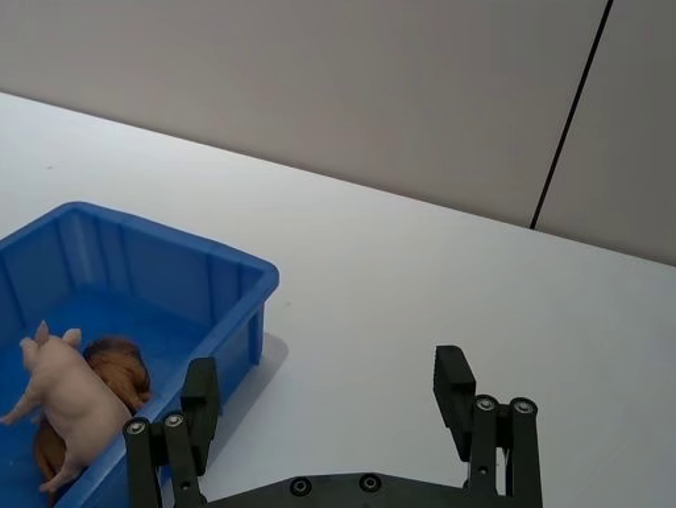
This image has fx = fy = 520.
[request] Is the brown animal at 119,370 in excess of 0.55 m from the lens?
1: No 2: Yes
[reply] 1: No
[request] Is the spot at 456,251 in excess of 0.4 m from the lens?
1: No 2: Yes
[reply] 2: Yes
[request] Is the spot at 631,471 in excess of 0.5 m from the lens?
1: No 2: Yes
[reply] 1: No
